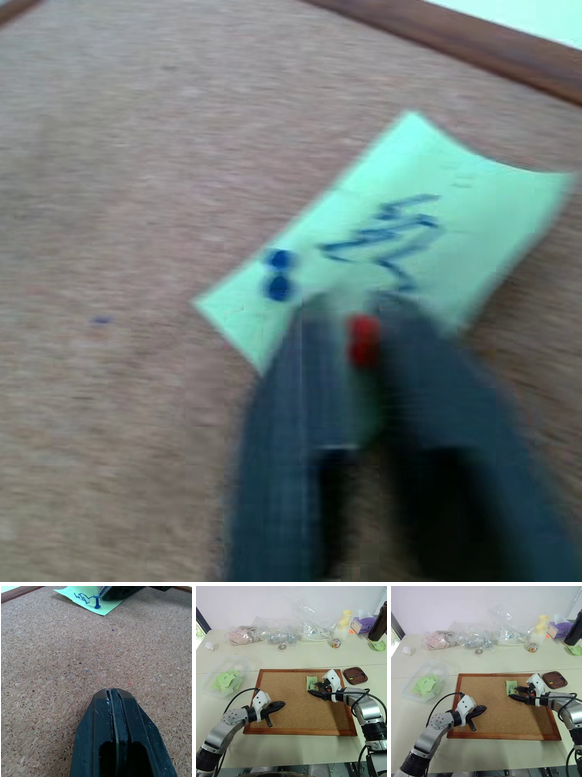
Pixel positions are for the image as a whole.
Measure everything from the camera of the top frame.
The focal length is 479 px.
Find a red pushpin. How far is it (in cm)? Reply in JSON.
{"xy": [364, 341], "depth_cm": 9.0}
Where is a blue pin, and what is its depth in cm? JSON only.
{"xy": [279, 276], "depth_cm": 11.6}
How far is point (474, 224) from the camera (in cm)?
11.1
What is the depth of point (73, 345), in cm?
12.0
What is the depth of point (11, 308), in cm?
13.1
